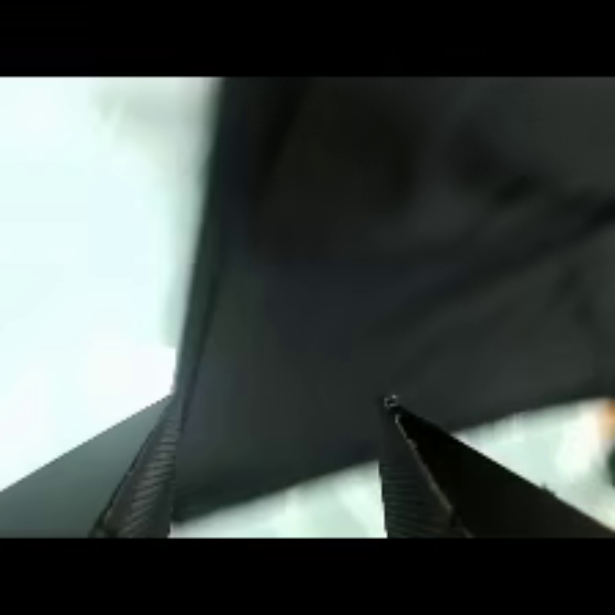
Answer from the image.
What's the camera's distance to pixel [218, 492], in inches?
Approximately 12.0 in.
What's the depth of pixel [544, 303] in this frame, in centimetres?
Approximately 35.9 cm.
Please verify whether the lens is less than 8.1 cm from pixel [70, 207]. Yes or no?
No.
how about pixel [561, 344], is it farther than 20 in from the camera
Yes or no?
No.
